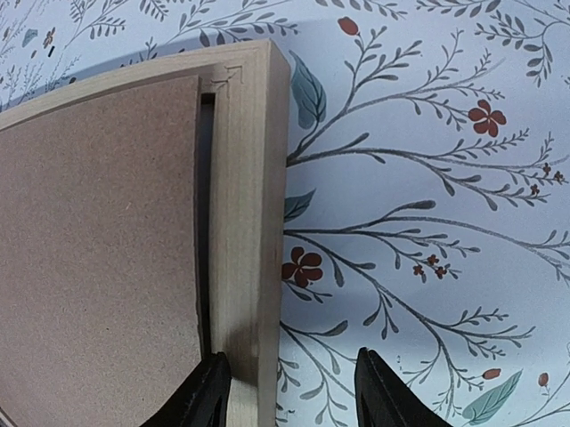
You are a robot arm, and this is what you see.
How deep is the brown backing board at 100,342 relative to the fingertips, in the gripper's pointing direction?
1.1 centimetres
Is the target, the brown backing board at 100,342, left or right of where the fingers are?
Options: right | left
left
